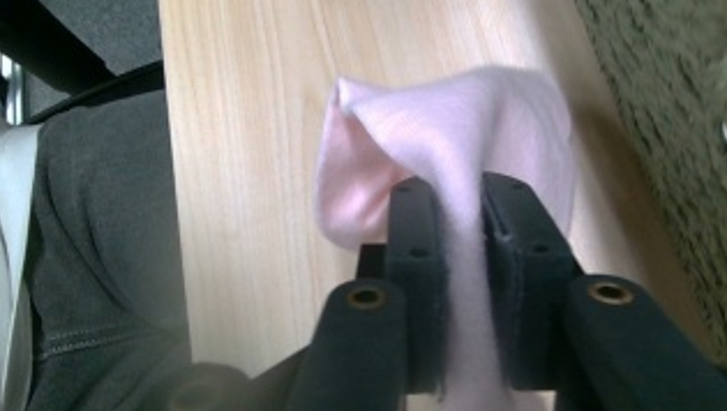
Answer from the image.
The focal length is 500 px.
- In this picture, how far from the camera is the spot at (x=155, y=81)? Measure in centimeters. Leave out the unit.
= 47.8
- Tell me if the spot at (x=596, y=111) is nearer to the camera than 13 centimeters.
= no
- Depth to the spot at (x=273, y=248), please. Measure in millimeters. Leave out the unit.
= 214
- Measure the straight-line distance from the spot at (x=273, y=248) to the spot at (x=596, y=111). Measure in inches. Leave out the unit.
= 5.5
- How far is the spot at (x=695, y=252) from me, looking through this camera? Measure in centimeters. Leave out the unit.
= 14.5
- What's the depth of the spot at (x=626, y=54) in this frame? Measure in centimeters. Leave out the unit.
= 15.4
